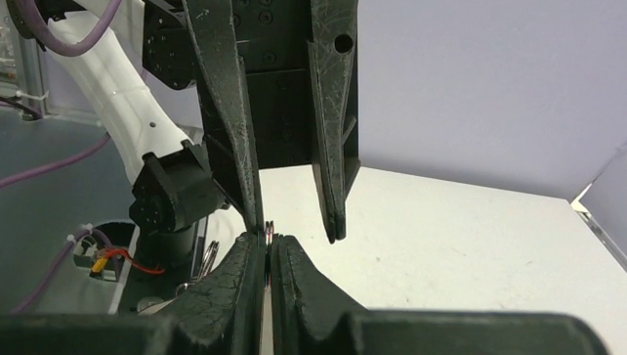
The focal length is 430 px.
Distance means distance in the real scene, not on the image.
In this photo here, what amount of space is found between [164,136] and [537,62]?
0.60 m

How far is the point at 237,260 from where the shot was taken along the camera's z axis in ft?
0.37

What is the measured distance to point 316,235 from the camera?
61.0 cm

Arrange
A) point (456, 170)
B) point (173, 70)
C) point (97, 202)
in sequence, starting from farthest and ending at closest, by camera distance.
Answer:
1. point (456, 170)
2. point (97, 202)
3. point (173, 70)

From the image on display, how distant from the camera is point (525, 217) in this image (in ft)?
2.63

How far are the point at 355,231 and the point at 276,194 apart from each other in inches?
5.19

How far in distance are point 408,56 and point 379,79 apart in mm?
56

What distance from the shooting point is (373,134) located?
77.0 cm

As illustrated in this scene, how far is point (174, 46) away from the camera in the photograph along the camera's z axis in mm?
312

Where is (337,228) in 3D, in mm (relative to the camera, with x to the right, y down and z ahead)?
(8, 18, 151)

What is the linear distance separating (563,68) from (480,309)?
0.42 m

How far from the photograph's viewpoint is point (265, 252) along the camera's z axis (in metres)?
0.13

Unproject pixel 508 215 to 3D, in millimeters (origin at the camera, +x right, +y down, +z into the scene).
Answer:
(349, 69, 793)

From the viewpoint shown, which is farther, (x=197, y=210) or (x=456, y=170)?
(x=456, y=170)

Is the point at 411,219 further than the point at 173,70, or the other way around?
the point at 411,219

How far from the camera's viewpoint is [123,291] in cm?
44.4

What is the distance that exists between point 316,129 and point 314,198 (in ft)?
1.67

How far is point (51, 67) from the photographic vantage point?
63.9cm

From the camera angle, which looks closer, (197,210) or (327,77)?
(327,77)

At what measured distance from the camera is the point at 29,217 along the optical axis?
49.0 centimetres

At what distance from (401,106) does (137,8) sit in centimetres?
50.4

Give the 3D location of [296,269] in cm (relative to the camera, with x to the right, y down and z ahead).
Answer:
(-0.4, 2.3, 10.6)

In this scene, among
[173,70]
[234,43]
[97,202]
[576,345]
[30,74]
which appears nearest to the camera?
[576,345]
